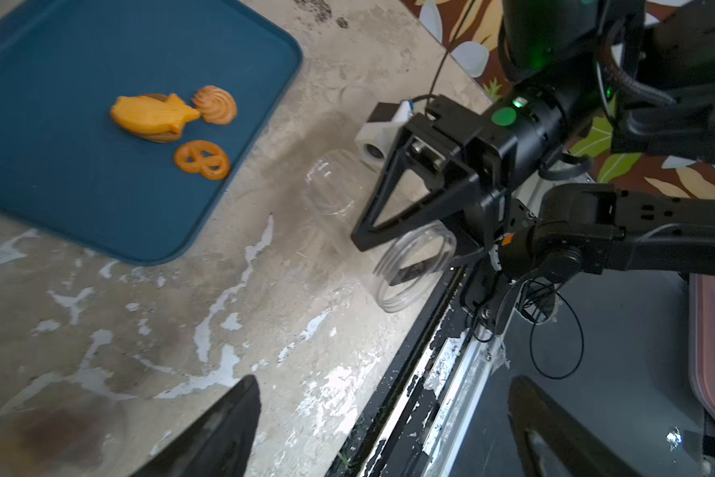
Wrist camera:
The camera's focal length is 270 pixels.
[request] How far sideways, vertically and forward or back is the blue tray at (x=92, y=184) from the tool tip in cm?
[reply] left by 25.8, up by 2.1, forward by 17.2
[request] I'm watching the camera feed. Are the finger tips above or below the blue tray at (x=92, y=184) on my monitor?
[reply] below
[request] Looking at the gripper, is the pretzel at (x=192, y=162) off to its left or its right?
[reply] left
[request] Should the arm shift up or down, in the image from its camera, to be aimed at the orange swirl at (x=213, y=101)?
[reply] up
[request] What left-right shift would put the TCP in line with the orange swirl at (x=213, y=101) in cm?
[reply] left by 18.1
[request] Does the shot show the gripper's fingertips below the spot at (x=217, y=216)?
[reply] yes
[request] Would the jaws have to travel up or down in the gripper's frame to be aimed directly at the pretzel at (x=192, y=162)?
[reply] up
